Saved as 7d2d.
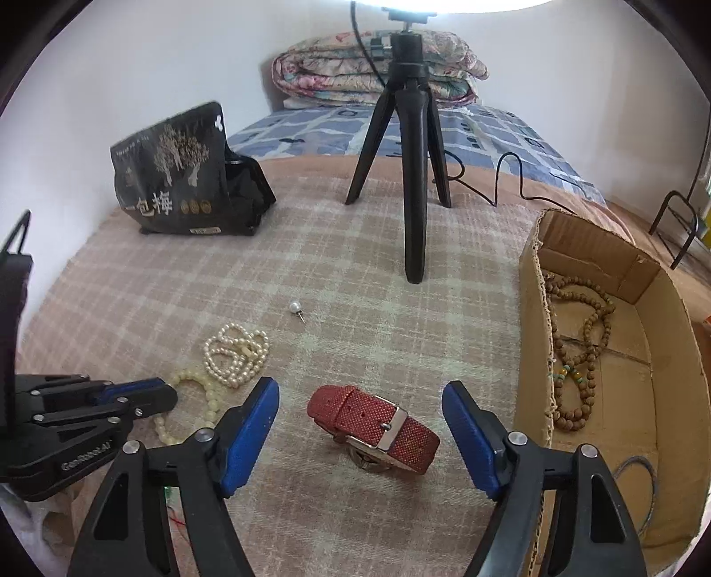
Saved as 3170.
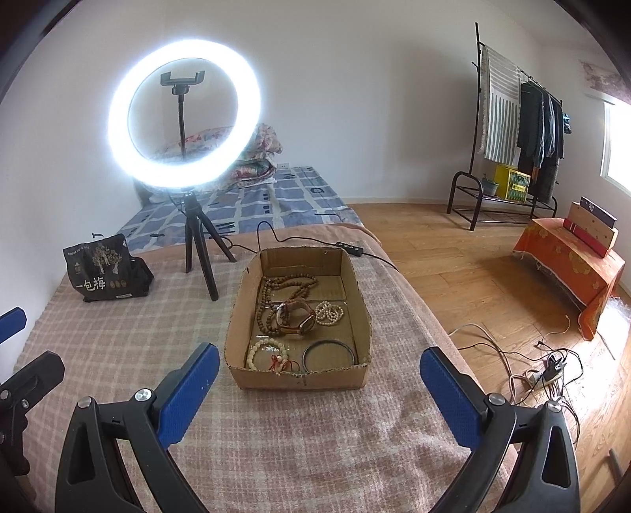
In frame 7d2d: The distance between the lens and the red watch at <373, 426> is ten centimetres.
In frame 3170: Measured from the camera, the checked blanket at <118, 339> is thirty-two centimetres away.
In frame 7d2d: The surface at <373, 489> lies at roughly twelve centimetres from the camera.
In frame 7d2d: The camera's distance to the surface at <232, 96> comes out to sixty-one centimetres.
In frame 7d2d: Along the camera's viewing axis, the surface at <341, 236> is twenty-five centimetres out.
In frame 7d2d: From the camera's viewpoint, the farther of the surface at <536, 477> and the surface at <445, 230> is the surface at <445, 230>.
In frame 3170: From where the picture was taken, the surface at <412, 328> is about thirty-six centimetres away.
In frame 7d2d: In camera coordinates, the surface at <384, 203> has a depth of twenty-nine centimetres.
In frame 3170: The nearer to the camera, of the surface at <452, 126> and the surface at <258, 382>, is the surface at <258, 382>.
